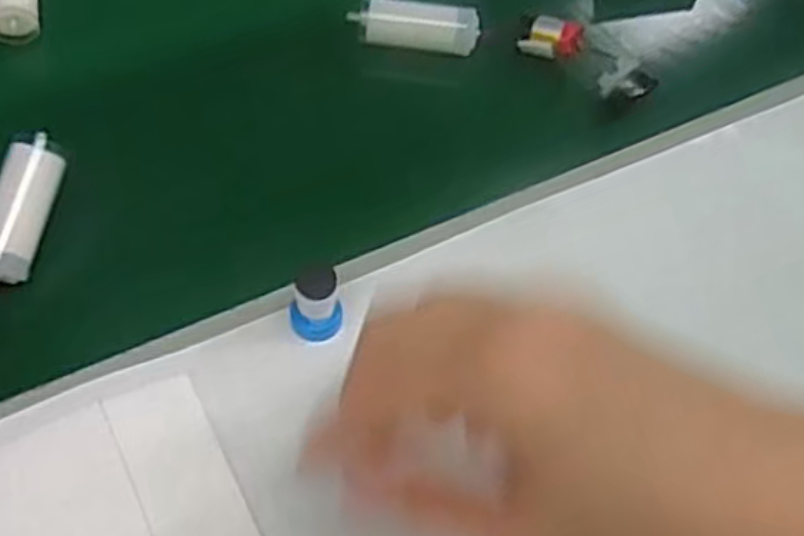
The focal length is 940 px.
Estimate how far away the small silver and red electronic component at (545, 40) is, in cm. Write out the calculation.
Edge pixels: (521, 37), (582, 49)
Real size: about 2.7 cm
Size in the image = sqrt((582 - 521)^2 + (49 - 37)^2) = 62 px
Distance from the camera = focal length * real size / size in the image = 940 * 2.7 / 62 = 40.9 cm
